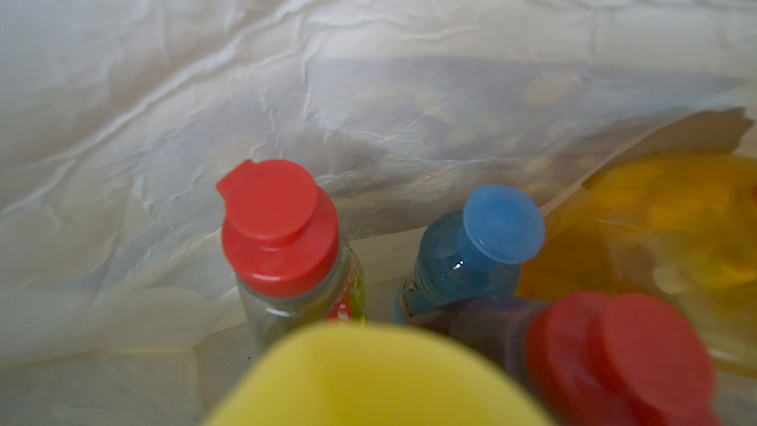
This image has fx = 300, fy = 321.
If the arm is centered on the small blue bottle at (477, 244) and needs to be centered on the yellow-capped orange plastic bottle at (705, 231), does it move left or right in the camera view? right
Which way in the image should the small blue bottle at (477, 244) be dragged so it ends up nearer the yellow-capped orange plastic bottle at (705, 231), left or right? right
